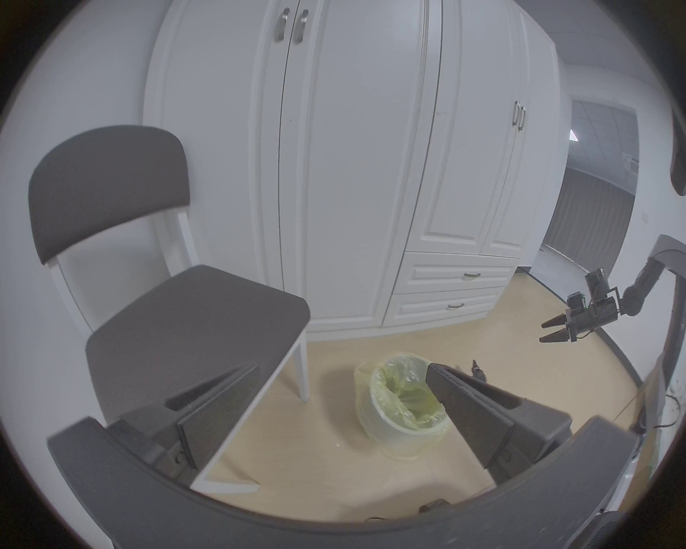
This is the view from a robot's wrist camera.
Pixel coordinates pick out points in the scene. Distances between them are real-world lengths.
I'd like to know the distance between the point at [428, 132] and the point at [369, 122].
Around 17.7 cm

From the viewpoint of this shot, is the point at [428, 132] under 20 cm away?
No

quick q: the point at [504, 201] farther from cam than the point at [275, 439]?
Yes

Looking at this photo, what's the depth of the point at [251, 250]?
Around 50.5 cm

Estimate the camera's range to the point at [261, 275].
Around 55.6 cm

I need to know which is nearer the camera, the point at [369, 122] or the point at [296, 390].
The point at [369, 122]

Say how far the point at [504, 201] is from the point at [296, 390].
Around 109.0 cm

